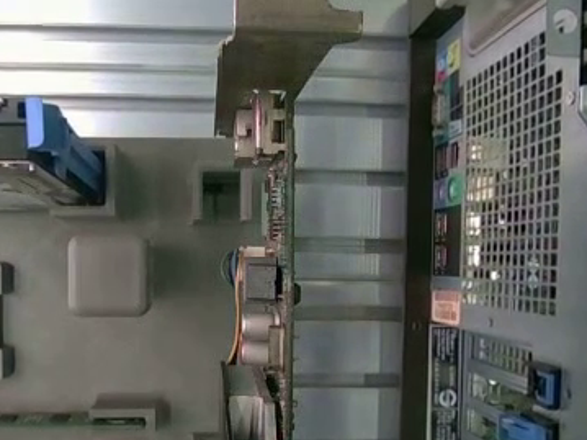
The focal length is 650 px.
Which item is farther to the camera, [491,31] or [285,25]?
[491,31]

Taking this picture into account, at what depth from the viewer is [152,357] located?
1.173ft

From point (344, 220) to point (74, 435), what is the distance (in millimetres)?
199

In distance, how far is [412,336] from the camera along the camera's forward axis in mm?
369

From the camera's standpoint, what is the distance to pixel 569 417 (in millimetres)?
234

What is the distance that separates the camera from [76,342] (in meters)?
0.351

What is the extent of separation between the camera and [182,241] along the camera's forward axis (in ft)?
1.193

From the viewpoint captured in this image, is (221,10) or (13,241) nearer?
(13,241)

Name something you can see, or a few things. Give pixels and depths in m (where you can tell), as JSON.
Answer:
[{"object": "gpu", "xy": [270, 326]}, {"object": "silver bracket", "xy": [283, 30], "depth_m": 0.130}, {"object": "holder", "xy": [129, 357], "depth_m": 0.355}]

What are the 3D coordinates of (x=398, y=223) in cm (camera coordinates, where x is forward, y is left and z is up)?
(38.8, -6.0, -0.3)

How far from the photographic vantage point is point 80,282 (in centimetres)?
21.9

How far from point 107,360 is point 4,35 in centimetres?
19.6

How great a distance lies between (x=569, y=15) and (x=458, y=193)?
11.5cm

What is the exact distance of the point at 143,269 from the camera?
0.223 m

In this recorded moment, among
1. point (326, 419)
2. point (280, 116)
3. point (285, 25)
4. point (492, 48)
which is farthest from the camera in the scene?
point (326, 419)

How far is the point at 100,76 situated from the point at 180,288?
0.429 ft

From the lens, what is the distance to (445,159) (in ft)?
1.183

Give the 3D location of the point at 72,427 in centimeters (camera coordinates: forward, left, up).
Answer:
(32.3, 11.7, -11.0)
